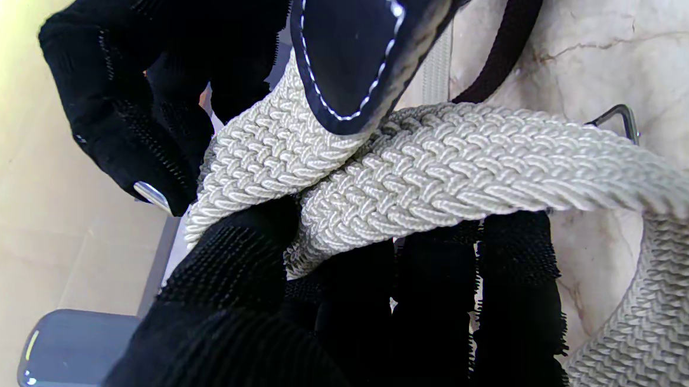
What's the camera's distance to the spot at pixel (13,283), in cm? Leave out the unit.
34.3
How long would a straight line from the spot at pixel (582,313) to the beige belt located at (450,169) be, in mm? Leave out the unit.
159
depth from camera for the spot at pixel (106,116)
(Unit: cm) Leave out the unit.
9.6
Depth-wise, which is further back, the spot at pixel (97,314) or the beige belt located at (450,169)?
spot at pixel (97,314)
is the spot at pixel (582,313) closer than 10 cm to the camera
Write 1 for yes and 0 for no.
0
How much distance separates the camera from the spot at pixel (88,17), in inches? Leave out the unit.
3.8
